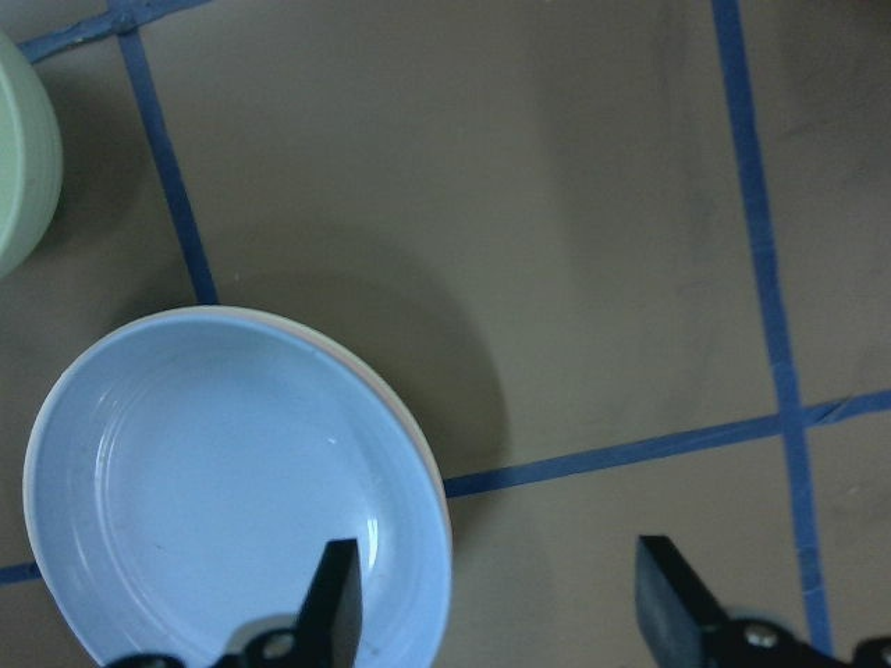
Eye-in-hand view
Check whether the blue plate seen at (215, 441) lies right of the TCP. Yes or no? No.
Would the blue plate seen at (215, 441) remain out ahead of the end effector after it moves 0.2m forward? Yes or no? No.
